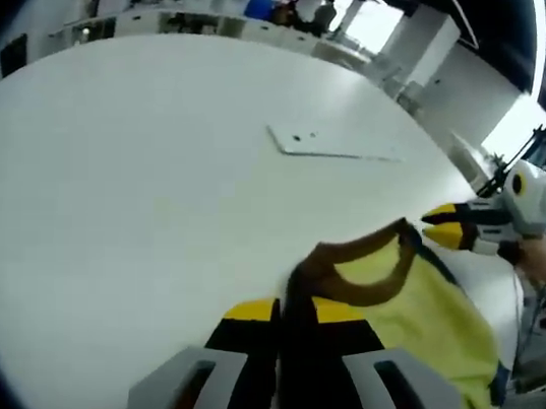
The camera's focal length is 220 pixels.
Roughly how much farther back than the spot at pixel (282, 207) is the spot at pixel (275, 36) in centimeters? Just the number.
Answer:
137.5
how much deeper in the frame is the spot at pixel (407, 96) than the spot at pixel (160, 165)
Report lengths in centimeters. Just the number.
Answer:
240.5
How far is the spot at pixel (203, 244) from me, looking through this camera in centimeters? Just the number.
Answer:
14.7
